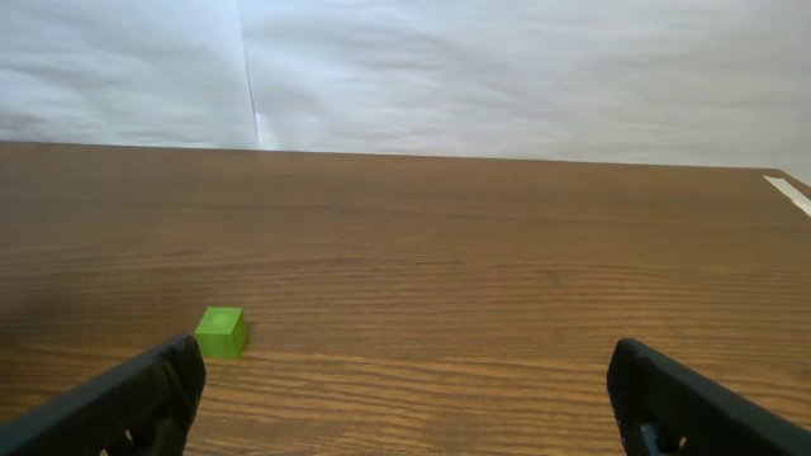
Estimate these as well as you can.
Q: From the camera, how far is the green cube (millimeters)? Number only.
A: 295
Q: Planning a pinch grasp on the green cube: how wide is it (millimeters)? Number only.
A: 36
